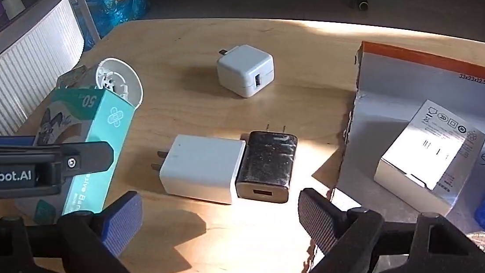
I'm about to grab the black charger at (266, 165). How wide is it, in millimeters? 33
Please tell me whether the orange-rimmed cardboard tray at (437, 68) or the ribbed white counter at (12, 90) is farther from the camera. ribbed white counter
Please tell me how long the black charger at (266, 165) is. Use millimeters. 47
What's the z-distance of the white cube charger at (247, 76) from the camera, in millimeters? 268
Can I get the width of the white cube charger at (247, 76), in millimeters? 50
